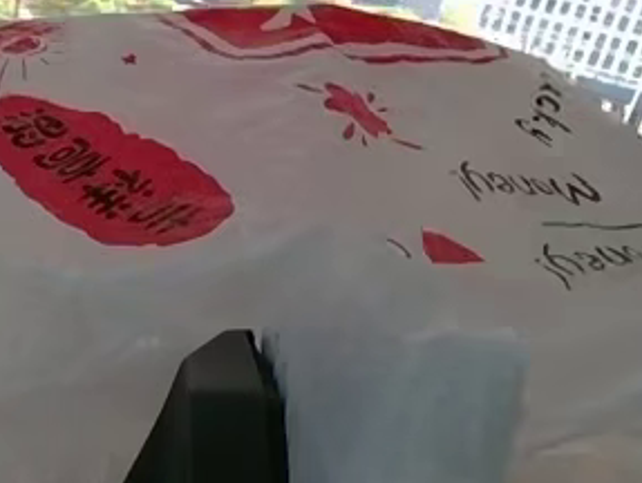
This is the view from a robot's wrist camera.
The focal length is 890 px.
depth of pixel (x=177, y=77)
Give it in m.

0.190 m

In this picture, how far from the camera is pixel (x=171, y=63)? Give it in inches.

7.6 in

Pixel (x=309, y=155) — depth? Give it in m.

0.176 m

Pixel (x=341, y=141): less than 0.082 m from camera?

no

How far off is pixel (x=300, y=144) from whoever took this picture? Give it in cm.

17.8 cm

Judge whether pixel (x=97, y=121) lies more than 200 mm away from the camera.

no

